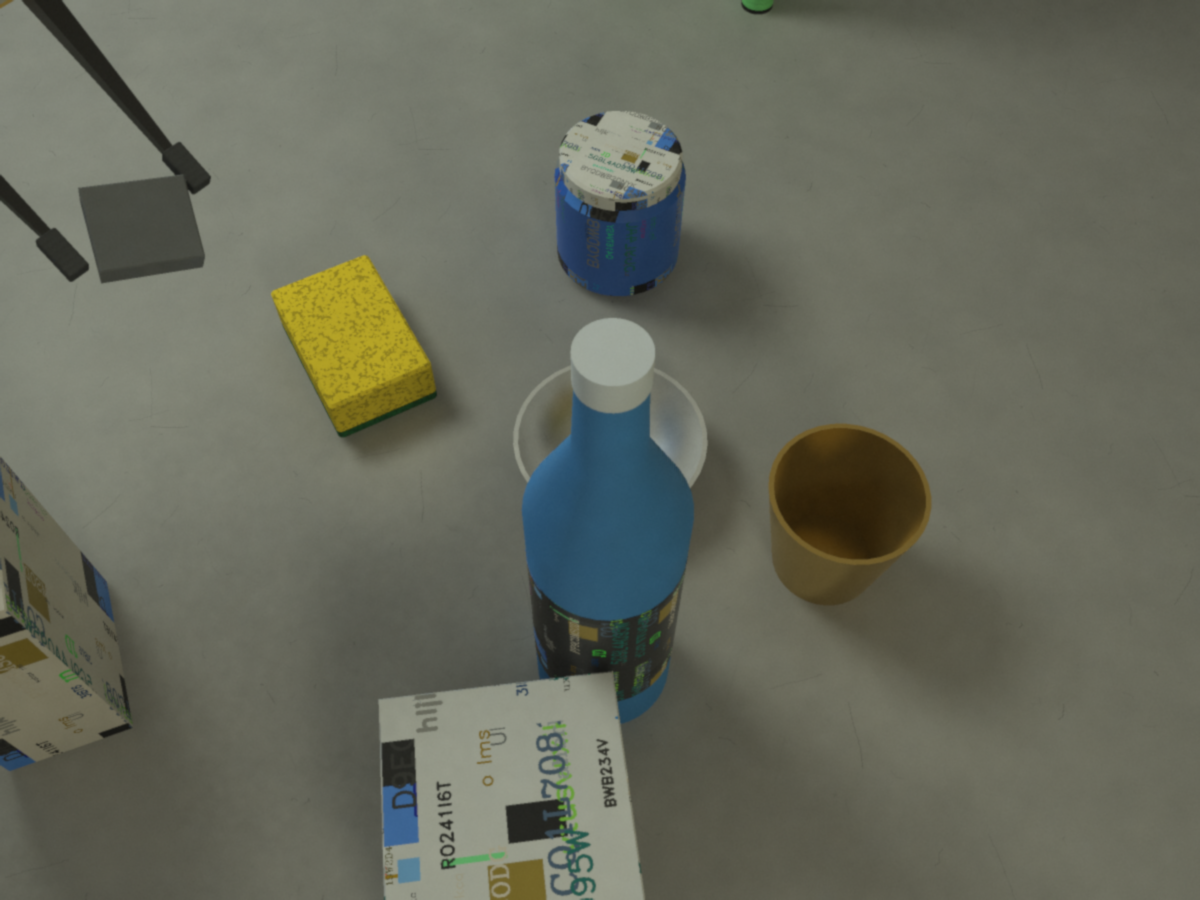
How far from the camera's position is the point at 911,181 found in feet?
2.83

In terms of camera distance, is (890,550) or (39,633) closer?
(39,633)

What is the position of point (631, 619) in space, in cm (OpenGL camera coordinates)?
(1.4, -7.7, -51.3)

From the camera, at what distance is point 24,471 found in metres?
0.72

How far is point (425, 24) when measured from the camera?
0.95 meters

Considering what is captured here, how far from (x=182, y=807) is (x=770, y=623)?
34.4cm

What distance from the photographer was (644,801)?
61.6cm

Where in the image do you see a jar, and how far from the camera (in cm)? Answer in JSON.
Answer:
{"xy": [619, 202], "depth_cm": 71.9}

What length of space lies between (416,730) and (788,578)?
9.61 inches

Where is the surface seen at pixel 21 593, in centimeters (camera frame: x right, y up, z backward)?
(-26.7, -6.6, -52.2)

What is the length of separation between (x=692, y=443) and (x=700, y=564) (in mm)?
76

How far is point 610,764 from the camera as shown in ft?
1.73

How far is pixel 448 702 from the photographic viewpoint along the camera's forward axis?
542 millimetres

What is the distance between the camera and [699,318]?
790 mm

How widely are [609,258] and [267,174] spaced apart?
0.947ft

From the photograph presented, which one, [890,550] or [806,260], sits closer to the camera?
[890,550]

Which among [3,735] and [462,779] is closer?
[462,779]

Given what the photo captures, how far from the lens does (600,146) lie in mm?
738

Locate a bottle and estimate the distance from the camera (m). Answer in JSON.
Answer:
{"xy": [608, 527], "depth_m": 0.460}
